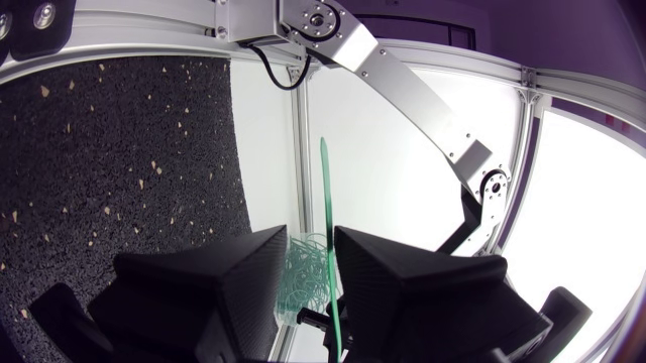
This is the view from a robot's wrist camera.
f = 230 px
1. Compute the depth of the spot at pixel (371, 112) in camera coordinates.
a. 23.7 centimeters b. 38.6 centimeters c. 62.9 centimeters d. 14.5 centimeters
c
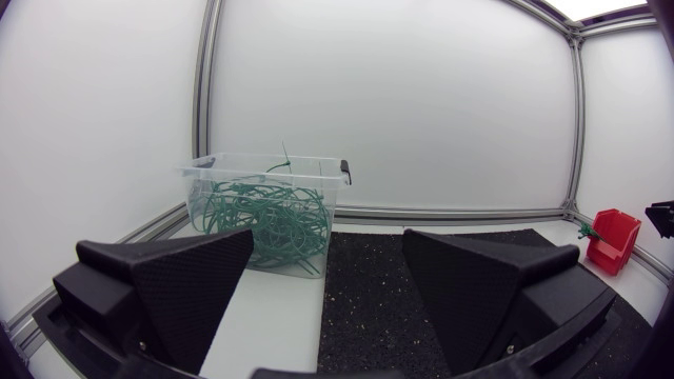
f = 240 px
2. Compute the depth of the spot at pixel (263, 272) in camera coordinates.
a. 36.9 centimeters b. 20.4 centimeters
a
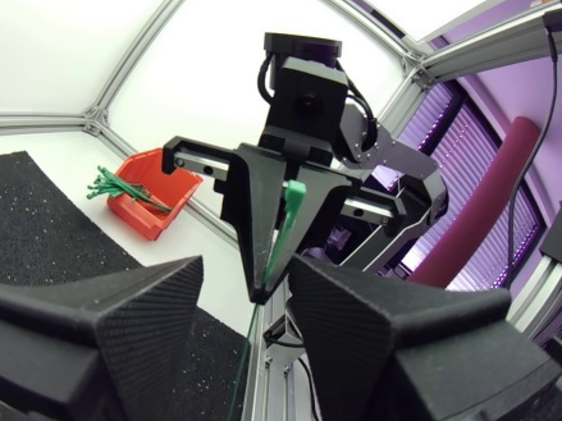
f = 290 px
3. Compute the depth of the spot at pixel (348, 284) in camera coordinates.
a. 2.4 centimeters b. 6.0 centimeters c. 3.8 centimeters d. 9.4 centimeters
b
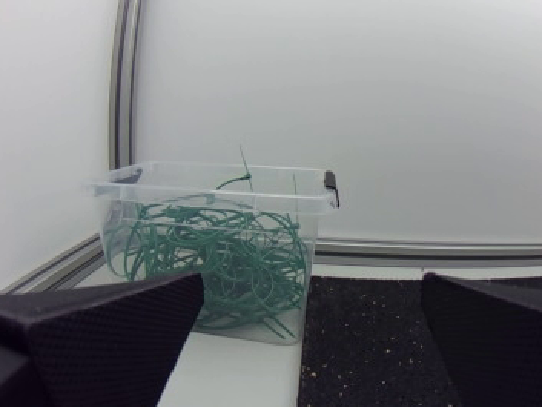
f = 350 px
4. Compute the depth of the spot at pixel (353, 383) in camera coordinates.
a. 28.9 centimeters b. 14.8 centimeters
a
